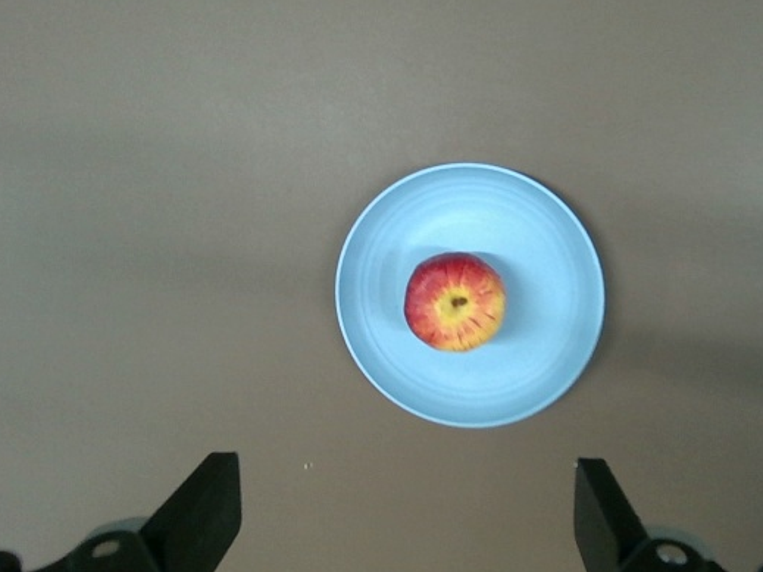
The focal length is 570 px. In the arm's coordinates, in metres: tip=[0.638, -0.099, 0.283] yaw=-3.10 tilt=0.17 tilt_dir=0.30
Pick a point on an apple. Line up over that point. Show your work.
Apple: pixel (455, 302)
Where the gripper would land: (482, 325)
Error right in the picture ≈ -0.018 m
Error up in the picture ≈ 0.016 m
Picture right, in the arm's axes = (cos(yaw), sin(yaw)) = (cos(-3.10), sin(-3.10)) = (-0.999, -0.042)
Picture up, in the arm's axes = (-sin(yaw), cos(yaw)) = (0.042, -0.999)
Move = error right × picture right + error up × picture up = -0.018 × (-0.999, -0.042) + 0.016 × (0.042, -0.999) = (0.019, -0.015) m
New position = tip + move = (0.638, -0.099) + (0.019, -0.015) = (0.657, -0.114) m
Distance to move = √(0.019² + (-0.015)²) = 0.024 m
Lined up before moving (within 0.02 m)? 0.024 ≥ 0.02, so no
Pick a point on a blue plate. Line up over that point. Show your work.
Blue plate: pixel (487, 211)
Where the gripper would land: (482, 325)
Error right in the picture ≈ -0.001 m
Error up in the picture ≈ 0.075 m
Picture right, in the arm's axes = (cos(yaw), sin(yaw)) = (cos(-3.10), sin(-3.10)) = (-0.999, -0.042)
Picture up, in the arm's axes = (-sin(yaw), cos(yaw)) = (0.042, -0.999)
Move = error right × picture right + error up × picture up = -0.001 × (-0.999, -0.042) + 0.075 × (0.042, -0.999) = (0.004, -0.075) m
New position = tip + move = (0.638, -0.099) + (0.004, -0.075) = (0.642, -0.174) m
Distance to move = √(0.004² + (-0.075)²) = 0.075 m
Lined up before moving (within 0.02 m)? 0.075 ≥ 0.02, so no
